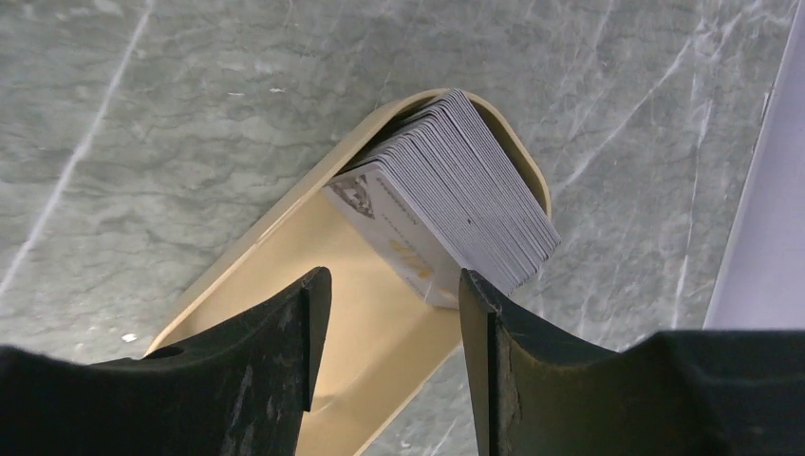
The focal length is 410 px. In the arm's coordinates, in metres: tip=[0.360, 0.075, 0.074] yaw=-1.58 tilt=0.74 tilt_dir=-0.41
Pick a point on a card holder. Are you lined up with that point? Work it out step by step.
Card holder: pixel (392, 336)
Going straight down, the gripper lands at: (358, 241)
Offset right in the image: about 0.018 m
Offset up in the image: about -0.055 m
Image right, in the arm's axes = (cos(yaw), sin(yaw)) = (cos(-1.58), sin(-1.58)) = (-0.009, -1.000)
Image up, in the arm's axes = (-sin(yaw), cos(yaw)) = (1.000, -0.009)
Move = offset right * image right + offset up * image up = 0.018 * (-0.009, -1.000) + (-0.055) * (1.000, -0.009) = (-0.055, -0.018) m
New position = tip + move = (0.360, 0.075) + (-0.055, -0.018) = (0.305, 0.057) m
Length of the move = sqrt((-0.055)^2 + (-0.018)^2) = 0.058 m
Lined up (within 0.02 m)? 0.058 >= 0.02, so no
